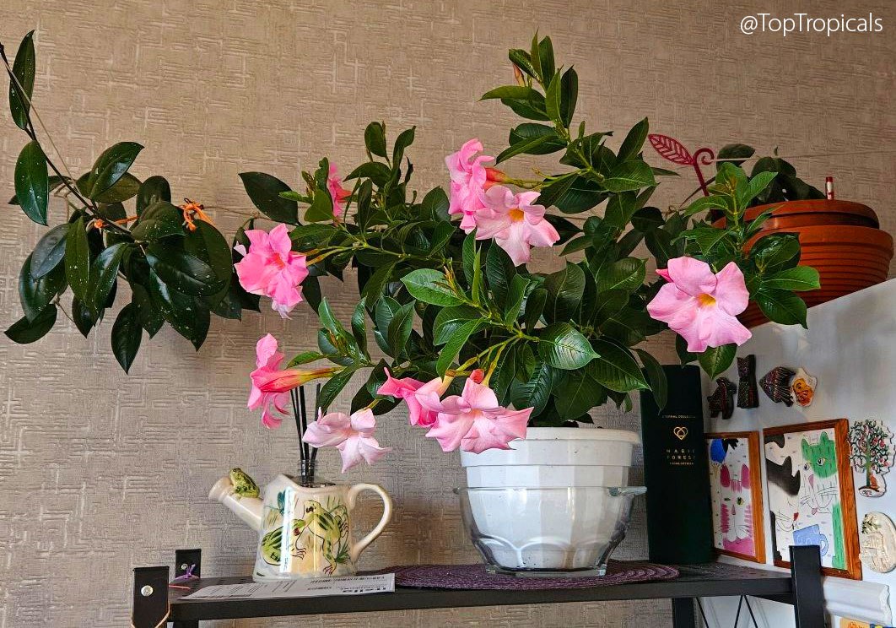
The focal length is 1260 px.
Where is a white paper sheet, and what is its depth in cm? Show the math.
Location: (297, 587)
Opposite edges: (182, 598), (393, 582)
Size in the image = sqrt((393 - 182)^2 + (598 - 582)^2) = 212 px
Physical size ≈ 20.7 cm
Distance = focal length * physical size / size in the image = 1260 * 20.7 / 212 = 123.0 cm
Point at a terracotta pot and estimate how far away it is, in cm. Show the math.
Location: (812, 215)
Opposite edges: (714, 222), (876, 215)
Size in the image = sqrt((876 - 714)^2 + (222 - 215)^2) = 162 px
Physical size ≈ 17.2 cm
Distance = focal length * physical size / size in the image = 1260 * 17.2 / 162 = 133.8 cm
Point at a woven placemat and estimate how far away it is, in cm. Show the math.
Location: (514, 582)
Opposite edges: (379, 571), (677, 574)
Size in the image = sqrt((677 - 379)^2 + (574 - 571)^2) = 298 px
Physical size ≈ 30.5 cm
Distance = focal length * physical size / size in the image = 1260 * 30.5 / 298 = 129.0 cm
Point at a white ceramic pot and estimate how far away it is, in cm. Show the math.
Location: (550, 499)
Opposite edges: (466, 524), (627, 476)
Size in the image = sqrt((627 - 466)^2 + (524 - 476)^2) = 168 px
Physical size ≈ 16.7 cm
Distance = focal length * physical size / size in the image = 1260 * 16.7 / 168 = 125.2 cm
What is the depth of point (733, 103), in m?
1.716
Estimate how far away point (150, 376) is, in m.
1.460
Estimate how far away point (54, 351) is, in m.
1.441
